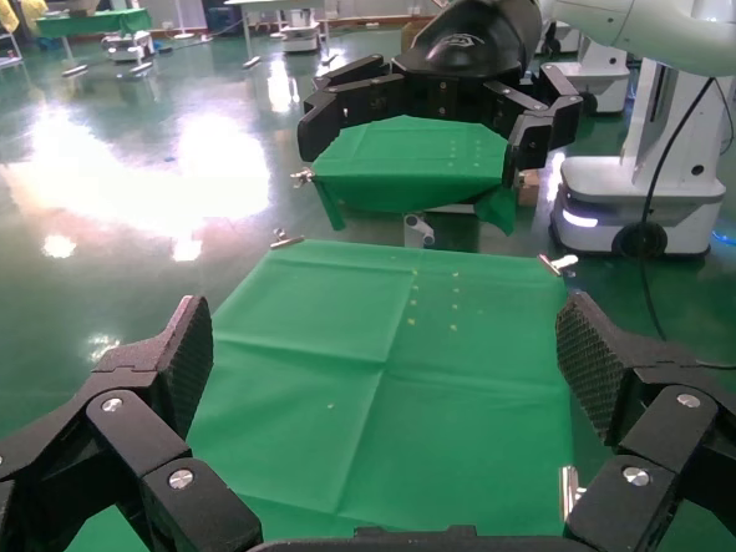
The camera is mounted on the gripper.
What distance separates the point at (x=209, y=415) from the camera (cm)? 71.7 cm
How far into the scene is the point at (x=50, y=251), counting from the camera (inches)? 89.3 in
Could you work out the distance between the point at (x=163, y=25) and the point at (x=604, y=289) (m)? 5.920 m
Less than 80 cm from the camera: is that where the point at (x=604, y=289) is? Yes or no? No
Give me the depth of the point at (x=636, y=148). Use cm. 194.7 cm
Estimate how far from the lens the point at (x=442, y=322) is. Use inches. 35.6 in
